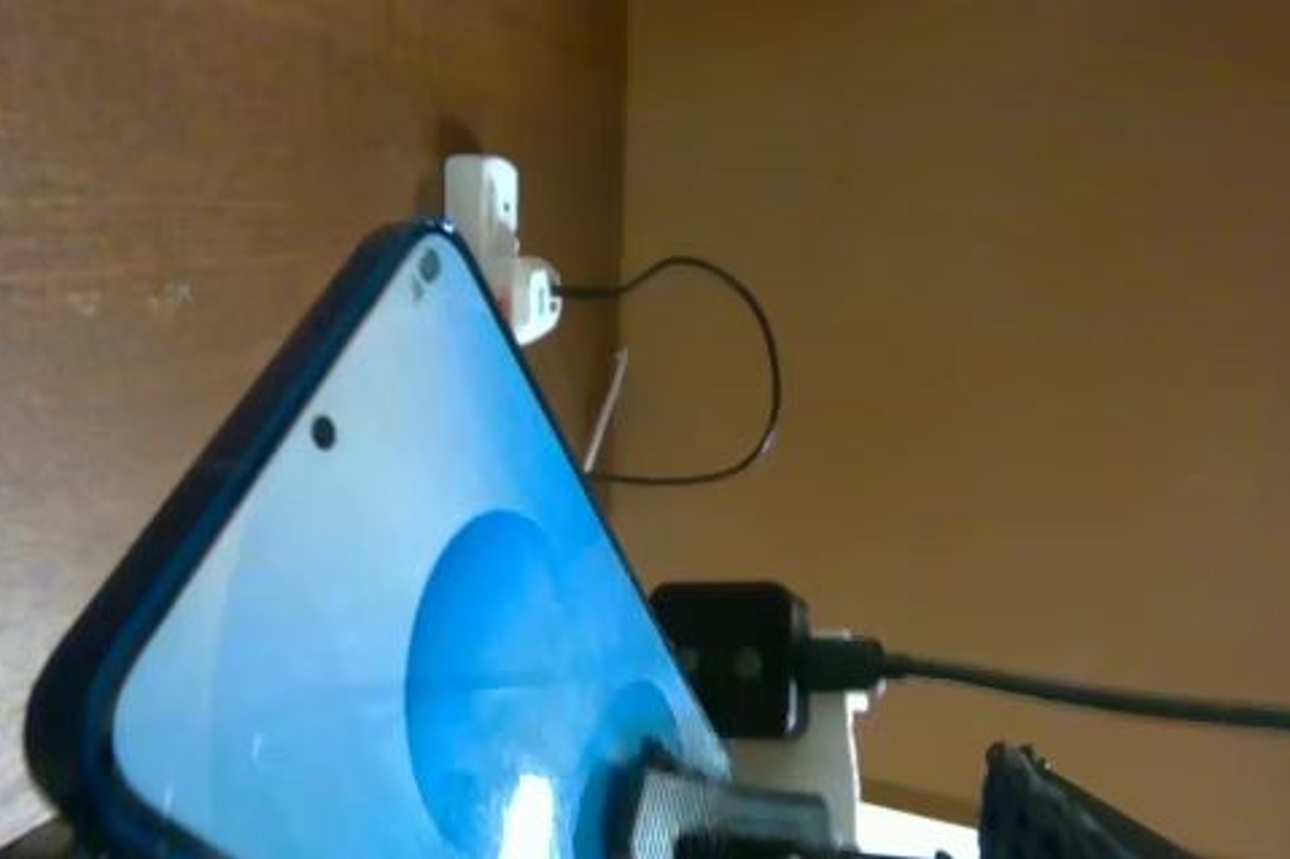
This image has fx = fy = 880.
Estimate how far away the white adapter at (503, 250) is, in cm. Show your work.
Real span: about 11.3 cm
Opposite edges: (465, 154), (538, 337)
Apparent span = sqrt((538 - 465)^2 + (337 - 154)^2) = 197 px
Depth = focal length * real span / apparent span = 880 * 11.3 / 197 = 50.5 cm
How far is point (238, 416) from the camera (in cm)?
8.3
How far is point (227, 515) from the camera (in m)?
0.076
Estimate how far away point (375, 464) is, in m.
0.094
